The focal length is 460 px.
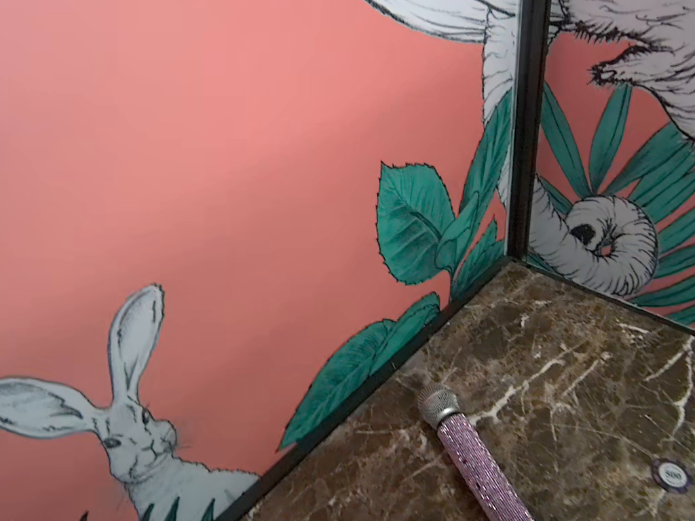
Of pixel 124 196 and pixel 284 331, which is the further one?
pixel 284 331

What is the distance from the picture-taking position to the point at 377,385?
668 mm

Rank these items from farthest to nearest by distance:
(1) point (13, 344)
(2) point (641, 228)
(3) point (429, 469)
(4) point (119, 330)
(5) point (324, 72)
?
(2) point (641, 228) > (3) point (429, 469) > (5) point (324, 72) > (4) point (119, 330) > (1) point (13, 344)

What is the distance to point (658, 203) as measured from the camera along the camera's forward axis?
2.083 feet

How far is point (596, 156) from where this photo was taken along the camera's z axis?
26.80 inches

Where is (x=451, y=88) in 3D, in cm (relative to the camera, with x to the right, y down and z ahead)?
(14.1, -21.4, 61.8)

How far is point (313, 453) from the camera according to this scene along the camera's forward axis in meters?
0.573

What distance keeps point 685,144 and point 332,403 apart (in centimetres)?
58.1

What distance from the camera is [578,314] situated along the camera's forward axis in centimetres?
67.4

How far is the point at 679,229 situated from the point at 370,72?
1.608ft

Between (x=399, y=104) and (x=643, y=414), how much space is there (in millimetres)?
469

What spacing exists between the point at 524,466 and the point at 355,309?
28.1 centimetres

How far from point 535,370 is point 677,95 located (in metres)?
0.379

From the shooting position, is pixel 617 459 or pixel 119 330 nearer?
pixel 119 330

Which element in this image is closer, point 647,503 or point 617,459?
point 647,503

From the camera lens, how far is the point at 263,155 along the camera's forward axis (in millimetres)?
466

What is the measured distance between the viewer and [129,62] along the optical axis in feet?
1.213

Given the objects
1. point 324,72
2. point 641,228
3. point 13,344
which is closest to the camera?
point 13,344

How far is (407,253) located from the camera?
2.176 feet

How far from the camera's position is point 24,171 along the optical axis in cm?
34.5

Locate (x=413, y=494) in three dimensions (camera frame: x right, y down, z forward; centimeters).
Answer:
(7.8, 25.4, 50.7)

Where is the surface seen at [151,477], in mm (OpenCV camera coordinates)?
(-201, 213, 480)

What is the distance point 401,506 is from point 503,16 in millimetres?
613
